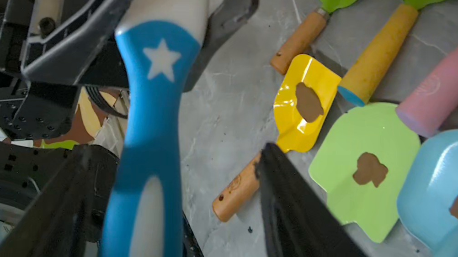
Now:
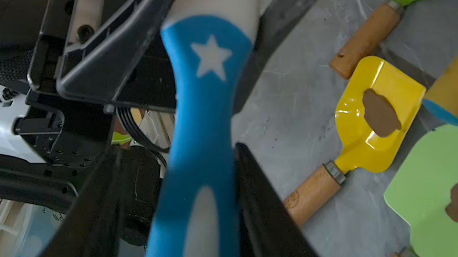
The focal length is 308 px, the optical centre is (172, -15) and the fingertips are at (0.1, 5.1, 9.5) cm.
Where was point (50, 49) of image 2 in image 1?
[15, 33]
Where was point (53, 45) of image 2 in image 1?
[17, 30]
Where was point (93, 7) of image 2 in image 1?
out of view
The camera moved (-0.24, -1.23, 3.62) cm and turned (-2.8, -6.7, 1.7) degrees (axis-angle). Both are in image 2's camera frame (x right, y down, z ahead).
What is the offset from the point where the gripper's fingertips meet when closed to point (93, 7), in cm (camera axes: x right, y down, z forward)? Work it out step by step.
Same point in image 1: out of view, so can't triangulate
Depth by eye ≈ 13.4 cm
Right of the camera = (x − centre x) × depth / focal length = (93 − 172) × 13.4 / 308 = -3.4 cm
Down from the camera = (y − centre y) × depth / focal length = (7 − (-15)) × 13.4 / 308 = 1.0 cm
From the fingertips = (right, down, depth) − fingertips = (-3.4, 1.0, 13.4) − (0.1, 5.1, 9.5) = (-3.5, -4.1, 3.9) cm
Between the fingers? no
